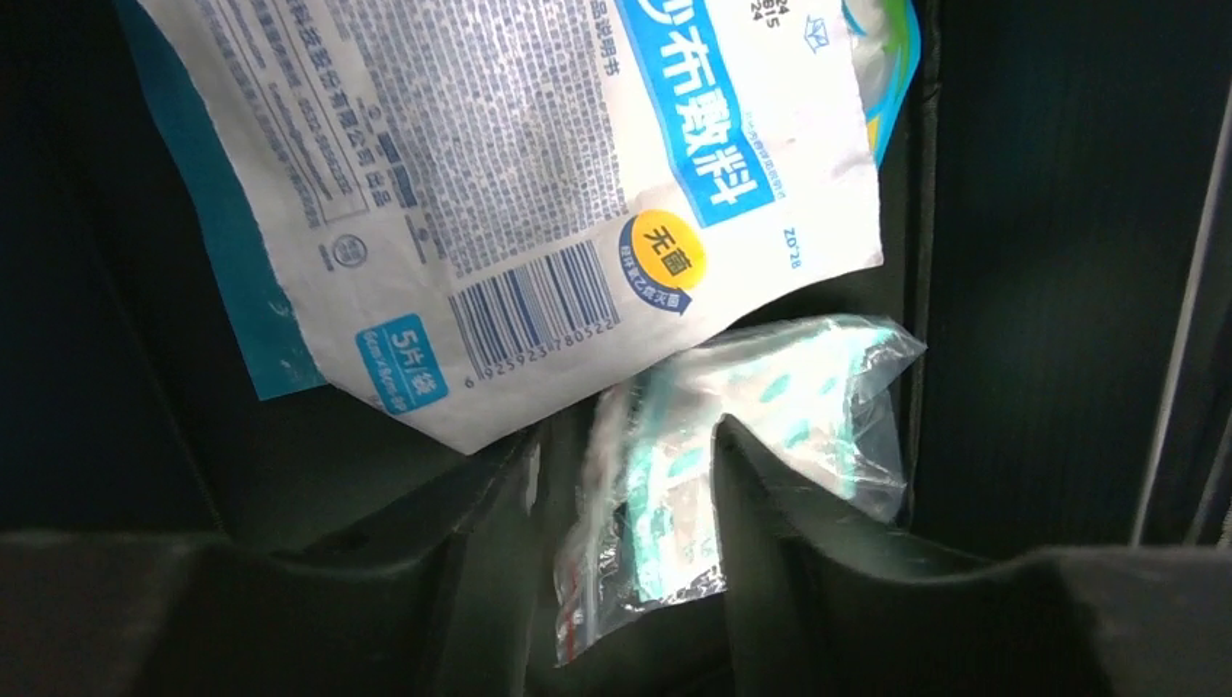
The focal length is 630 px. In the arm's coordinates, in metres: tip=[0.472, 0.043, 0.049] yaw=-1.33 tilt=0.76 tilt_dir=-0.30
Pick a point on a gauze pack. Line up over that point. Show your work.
Gauze pack: at (554, 177)
Going straight down, the gripper lands at: (614, 421)
Error right in the image ≈ -0.025 m
Error up in the image ≈ 0.057 m
Image right, in the arm's axes = (cos(yaw), sin(yaw)) = (cos(-1.33), sin(-1.33)) = (0.238, -0.971)
Image up, in the arm's axes = (-sin(yaw), cos(yaw)) = (0.971, 0.238)
Move = error right × image right + error up × image up = -0.025 × (0.238, -0.971) + 0.057 × (0.971, 0.238) = (0.049, 0.038) m
Target = tip + move = (0.472, 0.043) + (0.049, 0.038) = (0.521, 0.081) m
Length of the move = √(0.049² + 0.038²) = 0.062 m
Lined up to begin with (within 0.02 m)? 0.062 ≥ 0.02, so no
